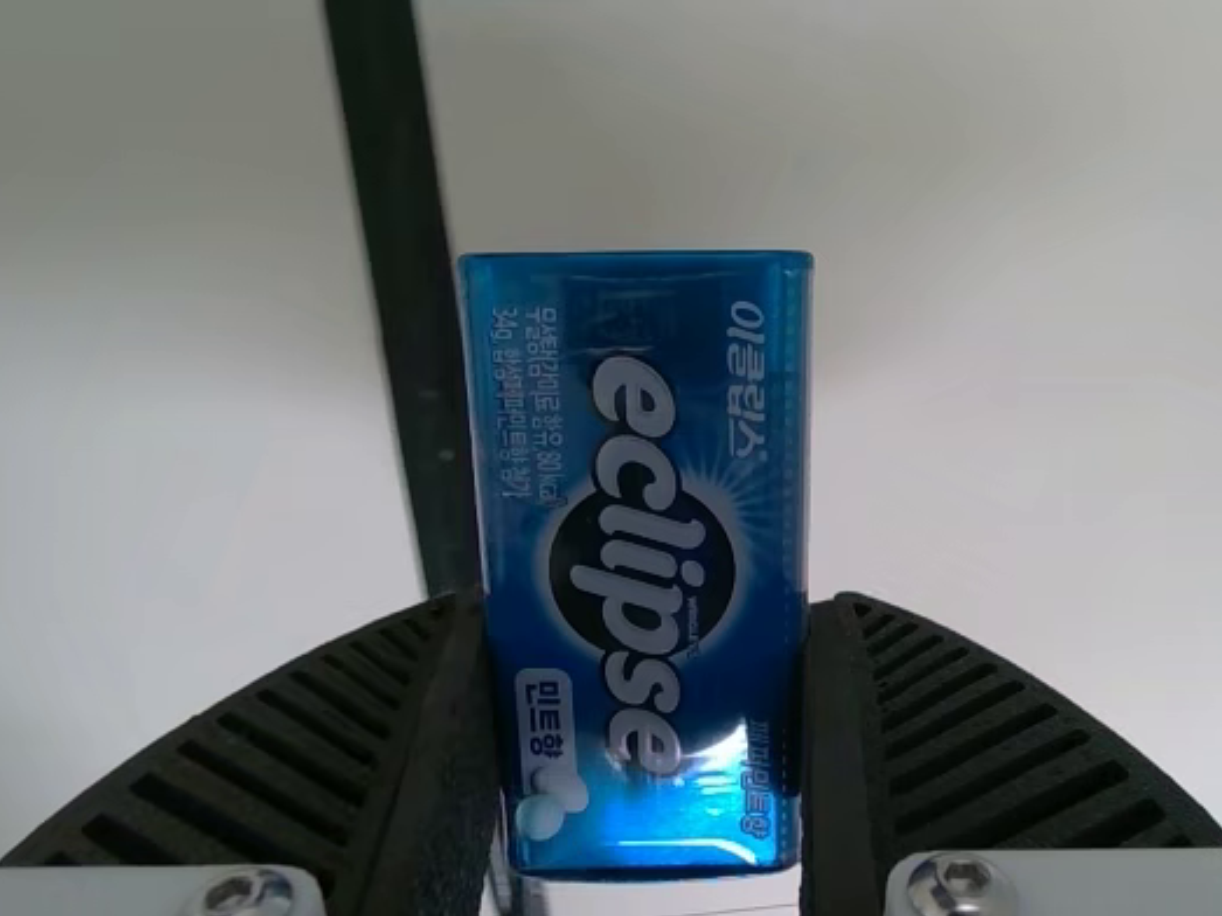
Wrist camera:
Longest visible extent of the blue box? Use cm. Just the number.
7
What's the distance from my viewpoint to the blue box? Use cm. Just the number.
10
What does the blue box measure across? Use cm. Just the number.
4
